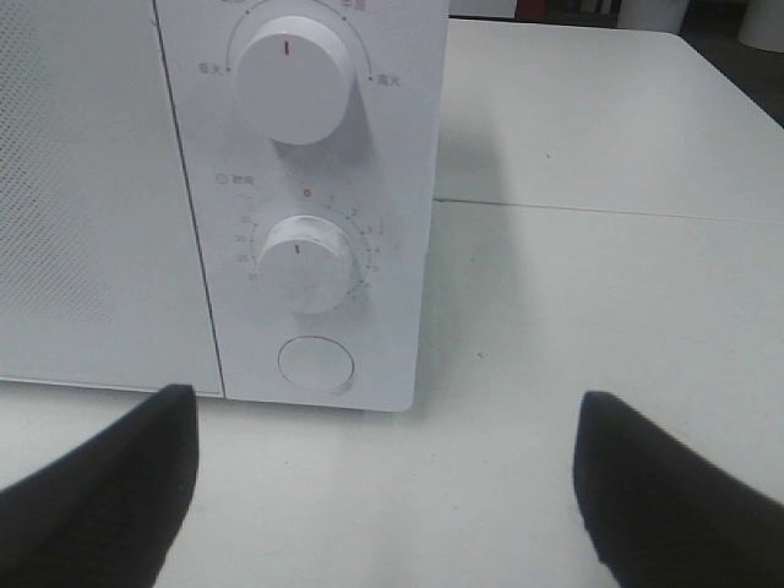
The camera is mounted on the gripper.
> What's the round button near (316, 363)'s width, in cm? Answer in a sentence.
To grasp the round button near (316, 363), the gripper must open about 3.5 cm.
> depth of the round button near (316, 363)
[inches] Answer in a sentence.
The z-distance from the camera to the round button near (316, 363) is 11.2 in.
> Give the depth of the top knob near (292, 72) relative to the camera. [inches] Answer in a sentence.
The estimated depth of the top knob near (292, 72) from the camera is 7.6 in.
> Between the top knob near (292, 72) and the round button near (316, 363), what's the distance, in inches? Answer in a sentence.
The distance of the top knob near (292, 72) from the round button near (316, 363) is about 5.5 in.
